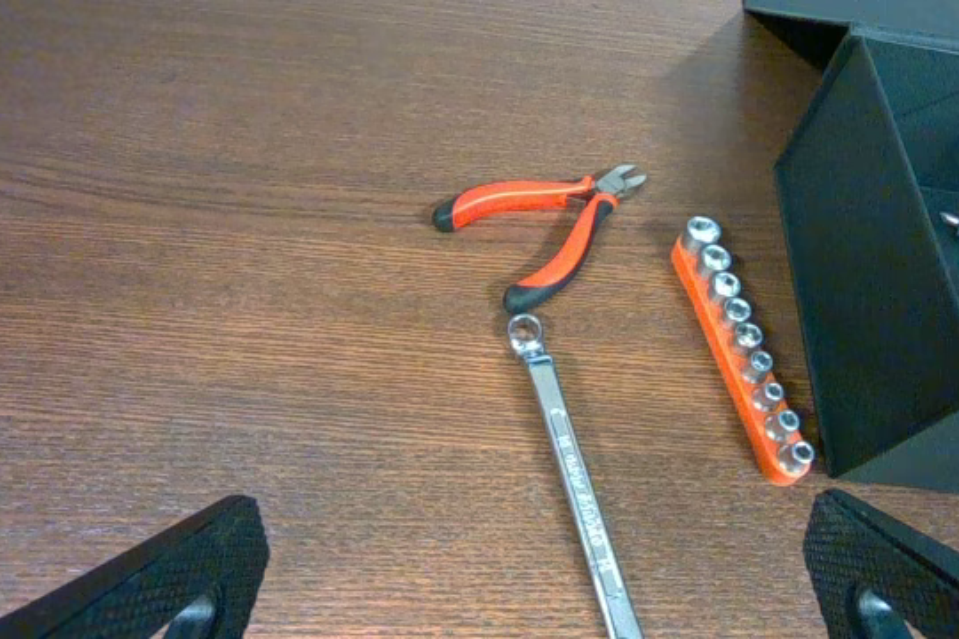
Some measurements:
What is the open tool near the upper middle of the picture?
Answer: Small cutting pliers
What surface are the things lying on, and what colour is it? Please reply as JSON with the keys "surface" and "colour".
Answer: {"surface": "wood-grain tabletop", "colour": "brown"}
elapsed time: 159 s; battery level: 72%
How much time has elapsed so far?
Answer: So far, 159 seconds have elapsed.
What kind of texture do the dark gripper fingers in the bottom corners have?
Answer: Fine, scale-like bumps
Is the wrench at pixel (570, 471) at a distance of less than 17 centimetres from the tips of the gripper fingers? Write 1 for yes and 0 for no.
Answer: 1
